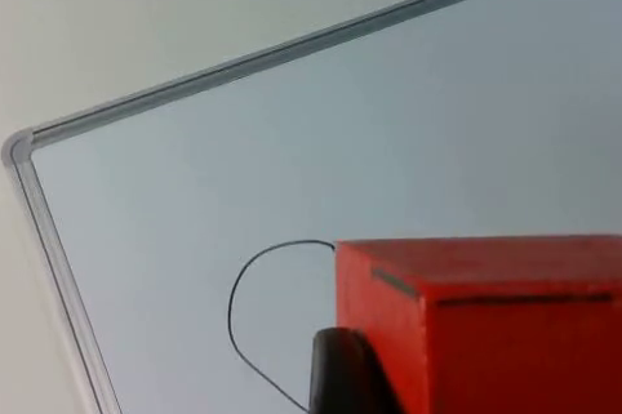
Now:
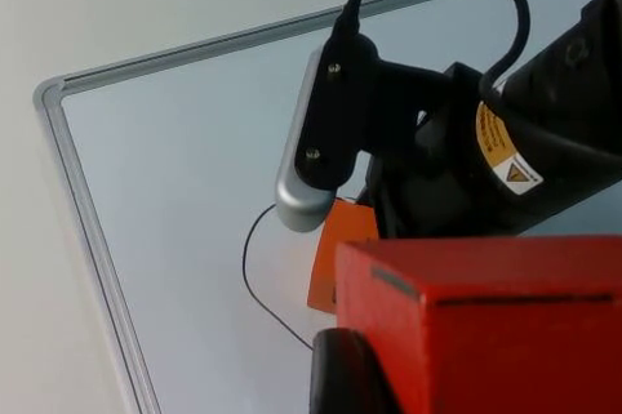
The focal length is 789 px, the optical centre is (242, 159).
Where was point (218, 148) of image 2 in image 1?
[200, 196]
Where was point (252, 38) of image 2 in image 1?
[231, 70]
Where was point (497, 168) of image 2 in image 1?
hidden
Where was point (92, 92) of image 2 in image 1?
[65, 142]
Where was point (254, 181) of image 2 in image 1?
[239, 230]
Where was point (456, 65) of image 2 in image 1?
moved
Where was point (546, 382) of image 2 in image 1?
on the gripper
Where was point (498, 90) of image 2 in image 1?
moved
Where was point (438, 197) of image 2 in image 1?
hidden
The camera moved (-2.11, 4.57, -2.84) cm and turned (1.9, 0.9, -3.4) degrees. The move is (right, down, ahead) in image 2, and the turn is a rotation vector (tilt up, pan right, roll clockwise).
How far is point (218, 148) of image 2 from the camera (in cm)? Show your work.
Same point in image 1: (200, 196)
Lens distortion: small
With the camera's turn undone = (200, 196) rotated by (-1.9, -0.9, 3.4) degrees = (185, 219)
Shift in y = 219 - 148 = 71 px
Pixels from centre = 219 - 159 = 60 px
Depth = (focal length · move down - pixels from centre · move ahead) / shift = (789 · 4.57 - 60 · (-2.84)) / 71 = (3605.73 - (-170.4)) / 71 = 3776.13 / 71 = 53.2 cm
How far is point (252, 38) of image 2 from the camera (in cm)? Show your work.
Same point in image 1: (231, 70)
Lens distortion: small
With the camera's turn undone = (231, 70) rotated by (-1.9, -0.9, 3.4) degrees = (223, 96)
Shift in y = 96 - 38 = 58 px
Pixels from centre = 96 - 159 = -63 px
Depth = (focal length · move down - pixels from centre · move ahead) / shift = (789 · 4.57 - (-63) · (-2.84)) / 58 = (3605.73 - 178.92) / 58 = 3426.81 / 58 = 59.1 cm
